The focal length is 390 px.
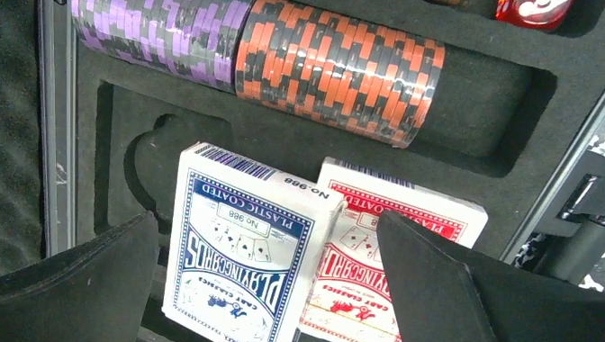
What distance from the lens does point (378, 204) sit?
157mm

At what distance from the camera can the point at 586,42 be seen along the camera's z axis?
0.423ft

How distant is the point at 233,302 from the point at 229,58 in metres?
0.105

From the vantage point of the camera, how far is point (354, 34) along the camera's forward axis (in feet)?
0.426

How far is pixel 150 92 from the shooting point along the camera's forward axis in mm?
165

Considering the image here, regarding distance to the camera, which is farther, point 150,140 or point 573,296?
point 150,140

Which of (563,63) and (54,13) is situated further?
(54,13)

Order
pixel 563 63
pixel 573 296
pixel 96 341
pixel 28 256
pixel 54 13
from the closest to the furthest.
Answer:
pixel 573 296 → pixel 96 341 → pixel 563 63 → pixel 54 13 → pixel 28 256

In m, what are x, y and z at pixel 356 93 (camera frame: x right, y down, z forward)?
(0.017, -0.026, 0.130)

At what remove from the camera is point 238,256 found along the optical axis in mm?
162

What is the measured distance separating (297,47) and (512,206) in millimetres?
100

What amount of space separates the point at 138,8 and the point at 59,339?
0.360 feet

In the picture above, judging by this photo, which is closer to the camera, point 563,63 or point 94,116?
point 563,63

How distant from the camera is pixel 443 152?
161 mm

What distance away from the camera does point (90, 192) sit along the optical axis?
0.195m

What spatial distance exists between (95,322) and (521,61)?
0.149 m

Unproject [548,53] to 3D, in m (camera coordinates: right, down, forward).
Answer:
(0.080, -0.038, 0.132)

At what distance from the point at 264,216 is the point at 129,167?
97mm

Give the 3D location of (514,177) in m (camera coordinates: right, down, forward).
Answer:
(0.078, 0.002, 0.149)

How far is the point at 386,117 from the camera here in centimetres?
13.2

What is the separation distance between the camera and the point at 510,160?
15.1 centimetres

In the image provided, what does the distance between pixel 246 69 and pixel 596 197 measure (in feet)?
0.464

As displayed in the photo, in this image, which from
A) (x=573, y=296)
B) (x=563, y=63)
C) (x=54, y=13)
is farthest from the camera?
(x=54, y=13)
